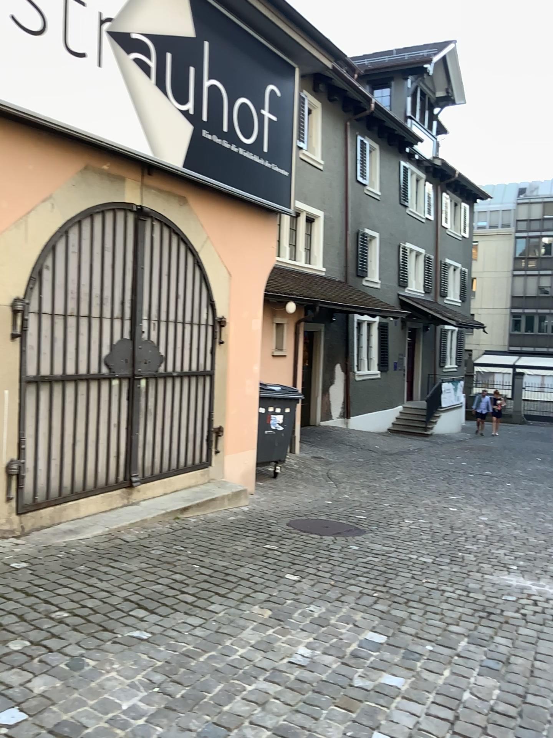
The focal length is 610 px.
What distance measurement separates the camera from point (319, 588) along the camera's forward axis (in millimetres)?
3932

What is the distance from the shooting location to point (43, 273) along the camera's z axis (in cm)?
464

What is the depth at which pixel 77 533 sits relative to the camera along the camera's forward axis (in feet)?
15.1

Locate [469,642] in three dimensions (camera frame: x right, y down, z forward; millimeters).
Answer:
(1038, 1506, 3277)

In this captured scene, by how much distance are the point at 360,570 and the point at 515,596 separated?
1.03m

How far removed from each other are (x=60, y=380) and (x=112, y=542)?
1.32 metres

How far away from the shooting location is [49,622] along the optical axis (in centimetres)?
303

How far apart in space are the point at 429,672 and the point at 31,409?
330 centimetres

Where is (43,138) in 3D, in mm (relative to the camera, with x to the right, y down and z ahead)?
(-1718, -1645, 4535)

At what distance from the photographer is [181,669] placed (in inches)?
107

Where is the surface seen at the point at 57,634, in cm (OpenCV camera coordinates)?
(-104, 130, 292)

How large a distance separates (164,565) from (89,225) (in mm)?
2732

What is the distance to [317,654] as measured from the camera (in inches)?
117

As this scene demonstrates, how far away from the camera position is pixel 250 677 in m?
2.69

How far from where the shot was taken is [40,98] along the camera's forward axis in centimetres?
425

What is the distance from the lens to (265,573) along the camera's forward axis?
4098mm
